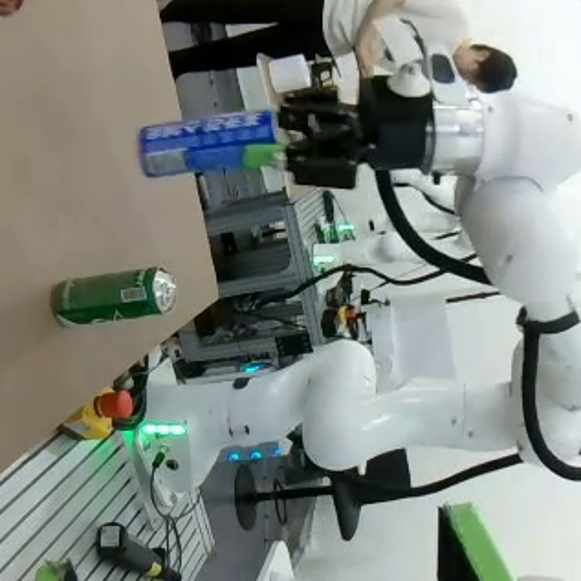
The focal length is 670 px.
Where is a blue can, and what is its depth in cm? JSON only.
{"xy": [191, 145], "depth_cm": 59.4}
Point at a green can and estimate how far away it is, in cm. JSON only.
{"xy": [138, 292], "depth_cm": 67.8}
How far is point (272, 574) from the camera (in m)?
1.385
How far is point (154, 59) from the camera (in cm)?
104.3
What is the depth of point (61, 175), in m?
0.755
